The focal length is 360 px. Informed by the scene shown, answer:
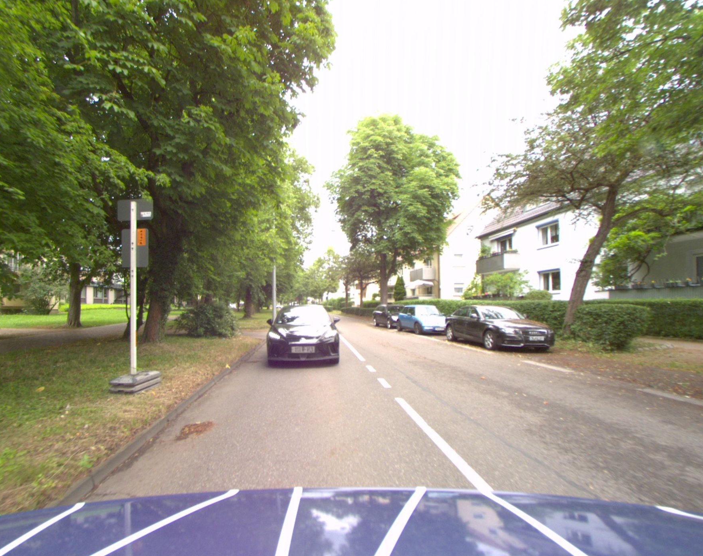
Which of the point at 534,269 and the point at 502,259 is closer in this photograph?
the point at 534,269

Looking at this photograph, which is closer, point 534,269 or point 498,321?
point 498,321

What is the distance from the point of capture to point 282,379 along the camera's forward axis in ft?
25.6

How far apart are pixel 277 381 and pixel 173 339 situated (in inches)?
323

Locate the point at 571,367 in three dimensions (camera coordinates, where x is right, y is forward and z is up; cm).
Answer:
(527, 969, -224)

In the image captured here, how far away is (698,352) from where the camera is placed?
11.9 m

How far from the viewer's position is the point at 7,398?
189 inches

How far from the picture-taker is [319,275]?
7668 centimetres

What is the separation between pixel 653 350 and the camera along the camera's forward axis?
11.9 m

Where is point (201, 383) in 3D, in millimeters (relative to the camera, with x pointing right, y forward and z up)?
(-2955, 6616, -2044)

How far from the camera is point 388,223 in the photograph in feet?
91.3

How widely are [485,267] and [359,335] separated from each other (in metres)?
14.2

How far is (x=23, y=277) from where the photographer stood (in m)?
3.81

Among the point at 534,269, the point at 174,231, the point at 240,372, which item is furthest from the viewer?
the point at 534,269

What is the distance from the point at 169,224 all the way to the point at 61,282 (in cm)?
782

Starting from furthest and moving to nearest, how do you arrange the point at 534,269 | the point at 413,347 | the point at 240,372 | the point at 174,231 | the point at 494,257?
the point at 494,257, the point at 534,269, the point at 413,347, the point at 174,231, the point at 240,372

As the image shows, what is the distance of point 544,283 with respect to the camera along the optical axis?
983 inches

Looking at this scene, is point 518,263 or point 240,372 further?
point 518,263

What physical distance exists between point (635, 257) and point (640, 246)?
484 mm

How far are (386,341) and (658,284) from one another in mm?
12253

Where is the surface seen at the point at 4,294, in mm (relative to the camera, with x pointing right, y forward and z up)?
(-4679, 4259, -199)

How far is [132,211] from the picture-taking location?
526 centimetres

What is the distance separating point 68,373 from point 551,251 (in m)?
25.1
